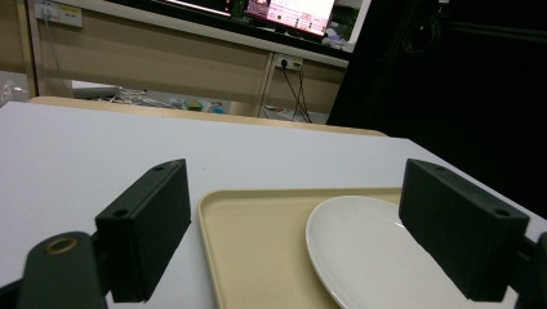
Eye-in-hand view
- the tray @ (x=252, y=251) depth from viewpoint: 25.6 cm
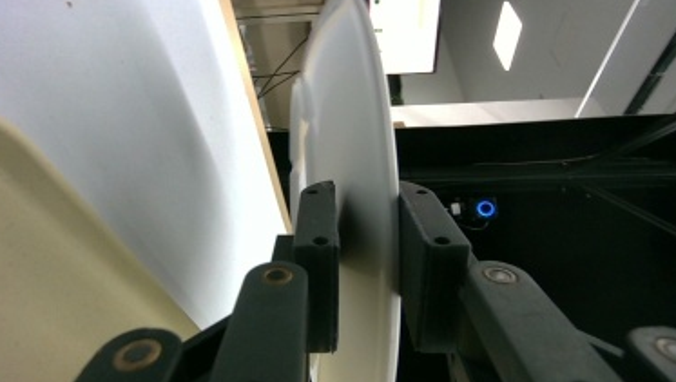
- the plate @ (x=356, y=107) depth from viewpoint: 11.5 cm
